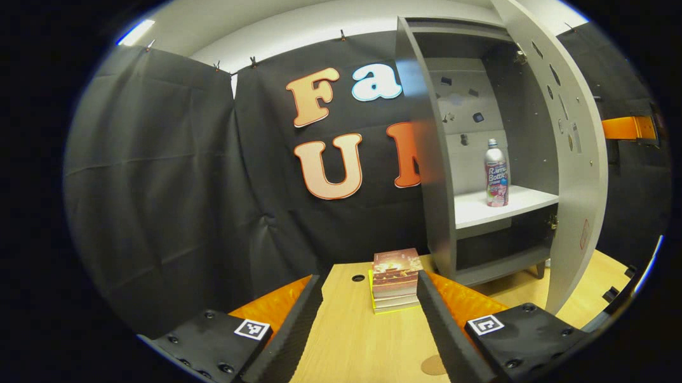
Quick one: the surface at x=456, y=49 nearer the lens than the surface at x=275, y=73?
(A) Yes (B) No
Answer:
(A) Yes
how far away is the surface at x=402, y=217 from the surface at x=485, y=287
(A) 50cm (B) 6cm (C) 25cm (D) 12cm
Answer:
(A) 50cm
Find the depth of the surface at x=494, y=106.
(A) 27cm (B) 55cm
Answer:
(B) 55cm
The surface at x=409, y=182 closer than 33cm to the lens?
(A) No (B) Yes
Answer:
(A) No
